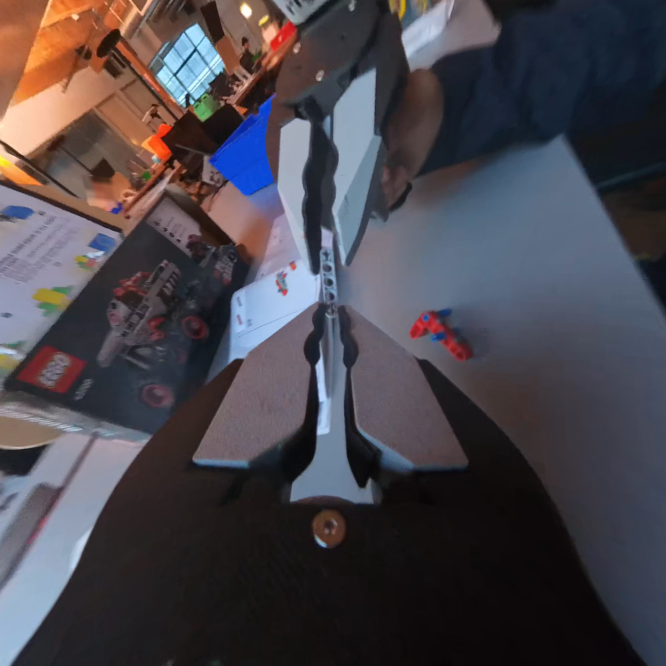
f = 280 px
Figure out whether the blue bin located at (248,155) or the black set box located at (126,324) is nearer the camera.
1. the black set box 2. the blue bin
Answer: 1
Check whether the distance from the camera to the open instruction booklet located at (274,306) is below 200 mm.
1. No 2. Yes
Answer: 1
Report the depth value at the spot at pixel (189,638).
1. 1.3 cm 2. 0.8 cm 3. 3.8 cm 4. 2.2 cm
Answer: 3
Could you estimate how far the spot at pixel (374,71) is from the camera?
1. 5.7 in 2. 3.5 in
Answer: 1
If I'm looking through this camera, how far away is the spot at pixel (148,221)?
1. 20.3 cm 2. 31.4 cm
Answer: 2
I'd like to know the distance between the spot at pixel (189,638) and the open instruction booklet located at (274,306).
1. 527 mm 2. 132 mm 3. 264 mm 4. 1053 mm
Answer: 3
